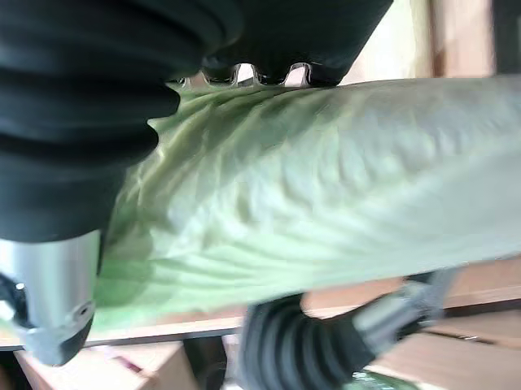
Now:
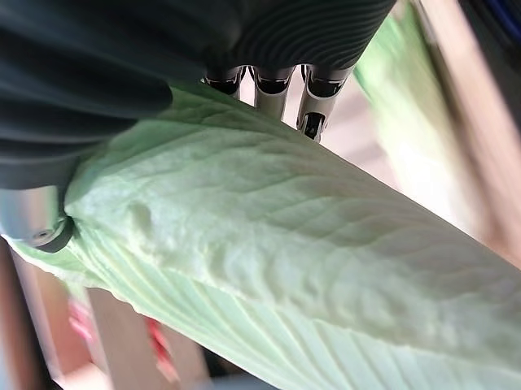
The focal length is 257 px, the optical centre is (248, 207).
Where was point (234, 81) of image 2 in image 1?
on the gripper
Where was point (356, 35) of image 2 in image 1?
on the gripper
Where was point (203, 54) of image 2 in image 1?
on the gripper
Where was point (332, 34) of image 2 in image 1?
on the gripper
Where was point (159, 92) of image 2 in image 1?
on the gripper
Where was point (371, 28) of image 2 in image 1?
on the gripper
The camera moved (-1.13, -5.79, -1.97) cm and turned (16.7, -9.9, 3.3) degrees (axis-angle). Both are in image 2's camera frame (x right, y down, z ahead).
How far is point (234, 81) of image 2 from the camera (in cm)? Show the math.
Match in image 1: it moves with the camera, so can't triangulate
Estimated depth: about 10.6 cm
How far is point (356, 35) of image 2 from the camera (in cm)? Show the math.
Match in image 1: it moves with the camera, so can't triangulate
Estimated depth: about 7.2 cm
